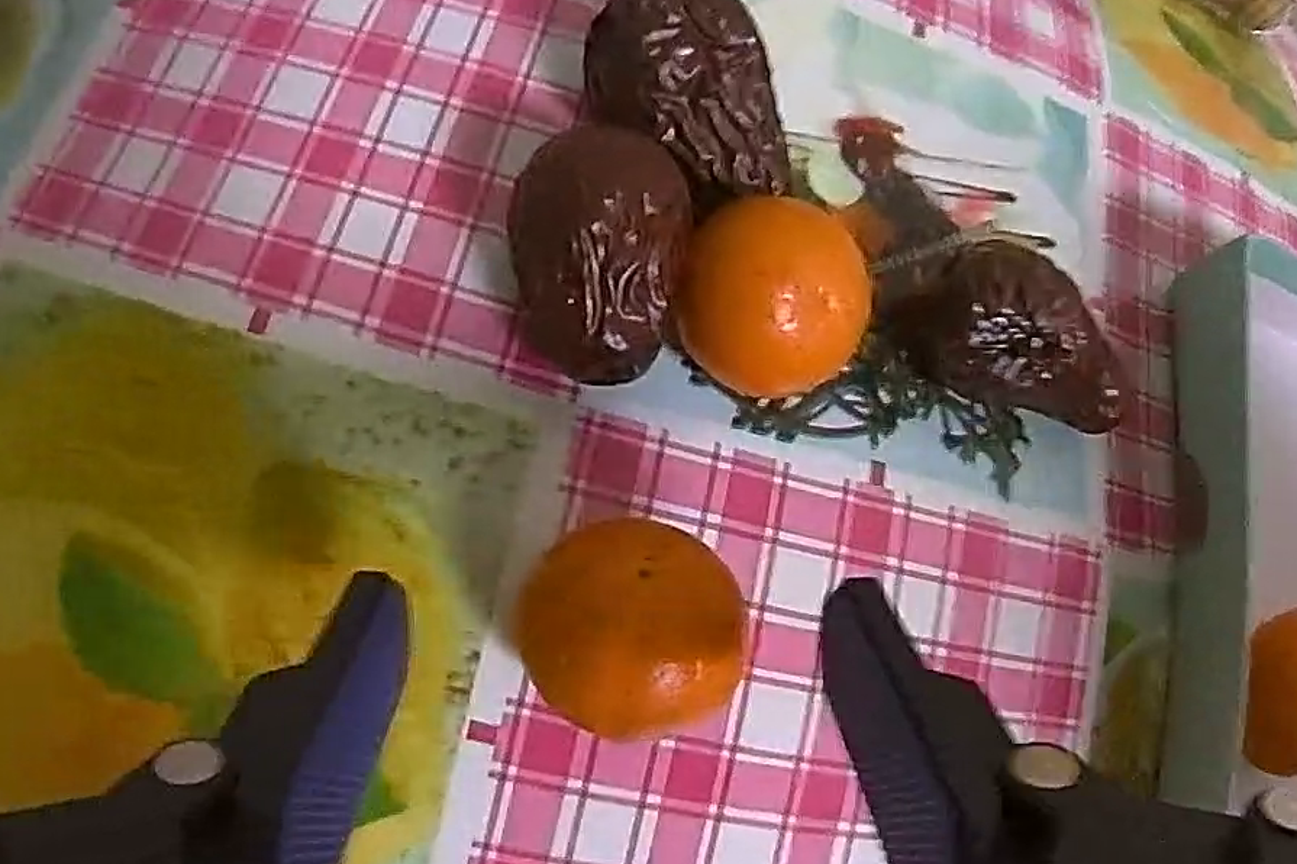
[request] Tell me if the dimpled orange tangerine is wider than 20 mm. Yes or no?
[reply] Yes.
[request] Quick one: depth of the glossy pink-checked oilcloth? Reply in plain English.
[reply] The camera is separated from the glossy pink-checked oilcloth by 168 mm.
